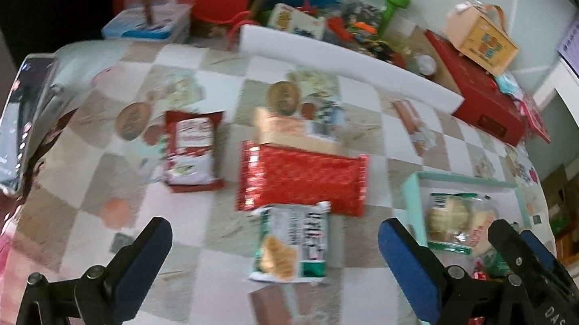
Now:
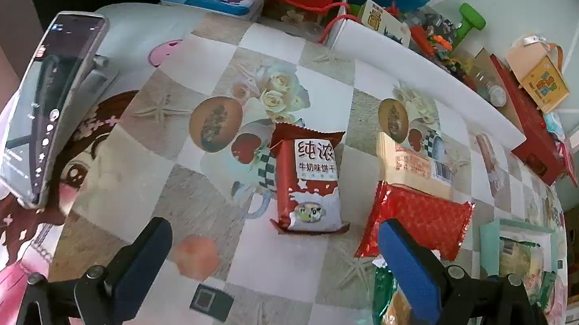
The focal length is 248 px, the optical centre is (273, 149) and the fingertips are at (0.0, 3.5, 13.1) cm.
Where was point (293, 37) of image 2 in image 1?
[198, 48]
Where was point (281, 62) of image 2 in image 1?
[184, 70]
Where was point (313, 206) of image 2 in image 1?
[187, 164]
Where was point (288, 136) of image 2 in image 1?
[175, 119]
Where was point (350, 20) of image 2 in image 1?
[247, 24]
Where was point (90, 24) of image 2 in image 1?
[47, 63]
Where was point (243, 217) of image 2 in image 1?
[147, 182]
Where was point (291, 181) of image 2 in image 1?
[173, 148]
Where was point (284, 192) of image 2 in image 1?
[168, 157]
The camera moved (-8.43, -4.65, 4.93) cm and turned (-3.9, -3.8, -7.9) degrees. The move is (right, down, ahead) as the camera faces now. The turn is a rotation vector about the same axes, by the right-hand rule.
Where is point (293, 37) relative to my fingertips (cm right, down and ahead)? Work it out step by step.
Match in image 1: (198, 48)
Lens distortion: too large to triangulate
Depth ≈ 25.7 cm
Right of the camera ≈ 2.2 cm
Down from the camera ≈ -12.6 cm
From the fingertips = (right, down, depth) - fingertips = (2.2, -12.6, 25.7) - (0.0, 3.5, 13.1) = (2.2, -16.1, 12.6) cm
Between the fingers? no
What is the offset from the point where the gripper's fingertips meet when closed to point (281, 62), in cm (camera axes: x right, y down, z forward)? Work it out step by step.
Match in image 1: (184, 70)
Lens distortion: too large to triangulate
Depth ≈ 23.5 cm
Right of the camera ≈ 0.8 cm
Down from the camera ≈ -8.7 cm
From the fingertips = (right, down, depth) - fingertips = (0.8, -8.7, 23.5) - (0.0, 3.5, 13.1) = (0.8, -12.2, 10.4) cm
Between the fingers? no
